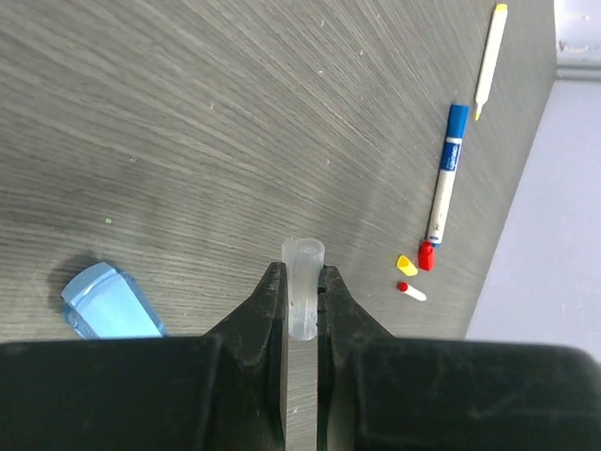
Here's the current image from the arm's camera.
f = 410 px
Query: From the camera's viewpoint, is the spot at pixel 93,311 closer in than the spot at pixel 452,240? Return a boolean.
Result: True
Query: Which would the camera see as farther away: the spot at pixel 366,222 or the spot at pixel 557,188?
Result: spot at pixel 557,188
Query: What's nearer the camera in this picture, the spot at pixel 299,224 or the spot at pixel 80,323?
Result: spot at pixel 80,323
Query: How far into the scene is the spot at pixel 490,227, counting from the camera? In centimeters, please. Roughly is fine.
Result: 64
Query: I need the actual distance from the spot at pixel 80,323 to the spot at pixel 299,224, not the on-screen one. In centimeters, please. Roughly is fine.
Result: 13
